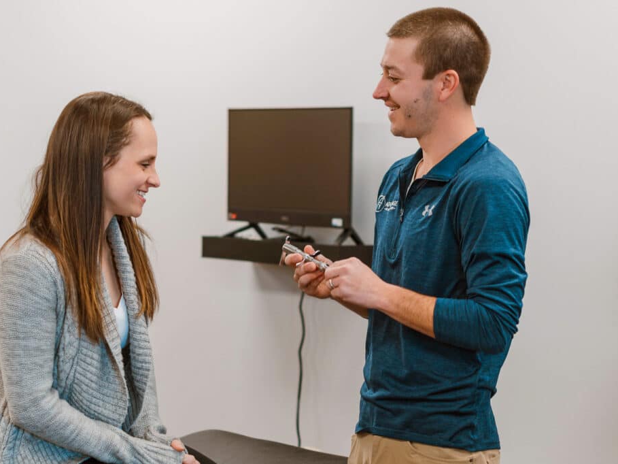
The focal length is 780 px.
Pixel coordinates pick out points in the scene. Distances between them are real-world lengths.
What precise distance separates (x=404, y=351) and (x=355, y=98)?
1.86 metres

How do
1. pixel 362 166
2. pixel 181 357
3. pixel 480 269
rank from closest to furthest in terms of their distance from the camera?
pixel 480 269
pixel 362 166
pixel 181 357

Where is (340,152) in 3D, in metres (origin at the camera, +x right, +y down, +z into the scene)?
(0.13, -0.32, 3.14)

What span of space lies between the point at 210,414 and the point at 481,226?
8.74ft

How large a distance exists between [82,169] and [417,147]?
1.69 m

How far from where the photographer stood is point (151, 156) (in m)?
1.92

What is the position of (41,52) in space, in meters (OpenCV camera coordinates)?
(-1.46, -0.98, 4.25)

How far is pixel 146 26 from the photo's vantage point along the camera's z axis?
3925 mm

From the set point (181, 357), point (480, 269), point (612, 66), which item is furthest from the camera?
point (181, 357)

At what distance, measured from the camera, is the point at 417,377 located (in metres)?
1.68

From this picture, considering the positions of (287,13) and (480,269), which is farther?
(287,13)

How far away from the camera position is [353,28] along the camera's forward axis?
10.9 ft

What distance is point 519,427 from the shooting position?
9.93 feet

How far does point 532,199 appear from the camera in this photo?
9.66 feet

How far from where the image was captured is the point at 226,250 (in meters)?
3.43

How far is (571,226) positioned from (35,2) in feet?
10.1

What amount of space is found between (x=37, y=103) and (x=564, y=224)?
288 centimetres

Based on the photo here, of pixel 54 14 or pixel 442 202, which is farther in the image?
pixel 54 14

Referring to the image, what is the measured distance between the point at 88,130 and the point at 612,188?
187 centimetres

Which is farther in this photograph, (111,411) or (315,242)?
(315,242)

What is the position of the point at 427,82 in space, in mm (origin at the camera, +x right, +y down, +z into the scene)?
(267, -336, 1756)

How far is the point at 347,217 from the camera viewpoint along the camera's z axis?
3151 millimetres

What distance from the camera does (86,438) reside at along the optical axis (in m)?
1.73
